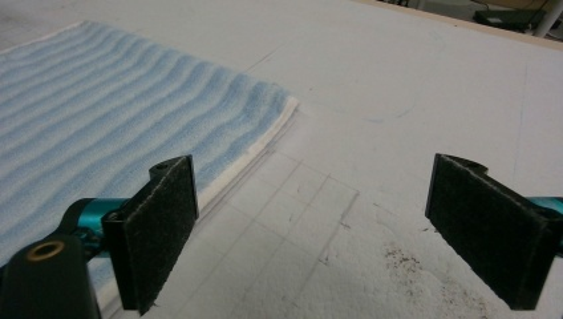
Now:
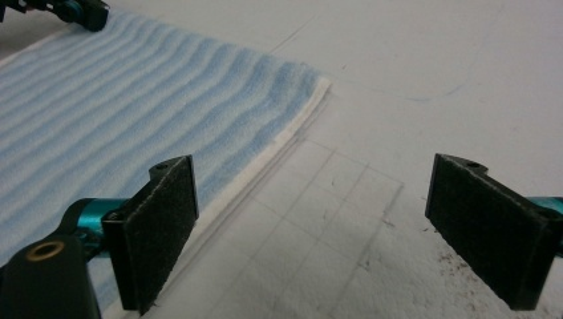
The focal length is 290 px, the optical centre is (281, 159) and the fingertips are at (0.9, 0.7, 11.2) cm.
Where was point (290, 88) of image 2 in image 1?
[262, 105]
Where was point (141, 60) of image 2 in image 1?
[119, 71]
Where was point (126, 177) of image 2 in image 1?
[105, 181]
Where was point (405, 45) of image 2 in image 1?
[364, 73]
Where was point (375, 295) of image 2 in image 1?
[332, 286]
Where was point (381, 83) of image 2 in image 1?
[342, 104]
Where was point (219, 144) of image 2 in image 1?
[196, 152]
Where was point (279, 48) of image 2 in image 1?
[252, 69]
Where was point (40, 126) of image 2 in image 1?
[12, 130]
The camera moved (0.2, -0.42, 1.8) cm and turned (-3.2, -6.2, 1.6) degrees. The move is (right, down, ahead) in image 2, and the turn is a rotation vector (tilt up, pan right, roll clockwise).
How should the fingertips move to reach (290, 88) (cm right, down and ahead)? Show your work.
Match in image 1: (262, 105)
Lens distortion: small
Without the rotation = (262, 105) rotated by (3.2, 6.2, -1.6) degrees = (292, 88)
Shift in x = 292 - 290 = 2 px, too small to triangulate
Depth by eye ≈ 19.6 cm
Right of the camera = (x - centre x) · depth / focal length = (290 - 281) · 19.6 / 290 = 0.6 cm
Down from the camera = (y - centre y) · depth / focal length = (88 - 159) · 19.6 / 290 = -4.8 cm
From the fingertips = (right, down, depth) - fingertips = (0.6, -4.8, 19.6) - (0.9, 0.7, 11.2) = (-0.3, -5.5, 8.4) cm
Would the fingertips close on that exact spot? no
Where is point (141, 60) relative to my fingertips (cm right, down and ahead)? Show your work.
Match in image 1: (119, 71)
Lens distortion: small
Without the rotation = (119, 71) rotated by (3.2, 6.2, -1.6) degrees = (153, 62)
Shift in x = 153 - 141 = 12 px
Pixels from centre = 153 - 281 = -128 px
Depth = (focal length · move right - pixels from centre · move ahead) / shift = (290 · 0.2 - (-128) · 1.8) / 12 = (58 - (-230.4)) / 12 = 288.4 / 12 = 24.0 cm
Right of the camera = (x - centre x) · depth / focal length = (141 - 281) · 24.0 / 290 = -11.6 cm
Down from the camera = (y - centre y) · depth / focal length = (60 - 159) · 24.0 / 290 = -8.2 cm
From the fingertips = (right, down, depth) - fingertips = (-11.6, -8.2, 24.0) - (0.9, 0.7, 11.2) = (-12.5, -8.9, 12.8) cm
Would the fingertips close on that exact spot? no
